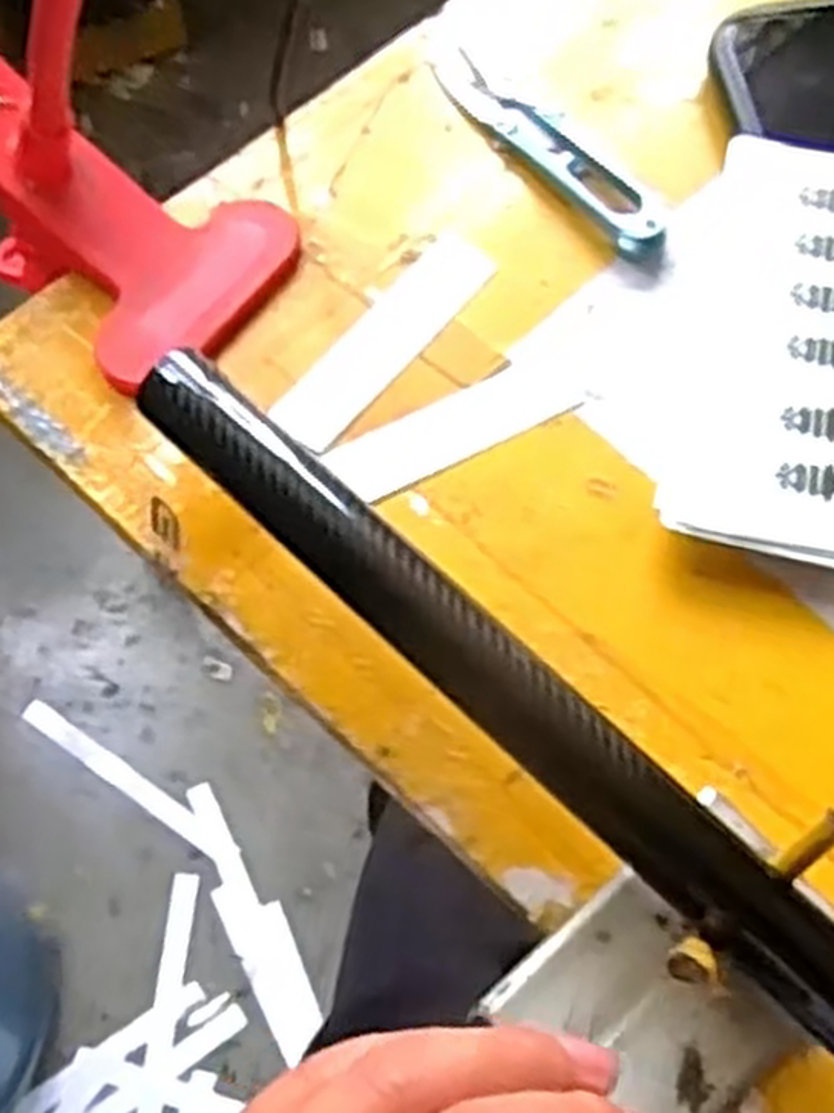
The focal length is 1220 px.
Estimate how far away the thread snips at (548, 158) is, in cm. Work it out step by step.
Endpoints: (438, 51), (663, 253)
Actual span ≈ 9.6 cm
Apparent span = √((663 - 438)² + (253 - 51)²) = 302 px
Depth = focal length · actual span / apparent span = 1220 · 9.6 / 302 = 38.8 cm
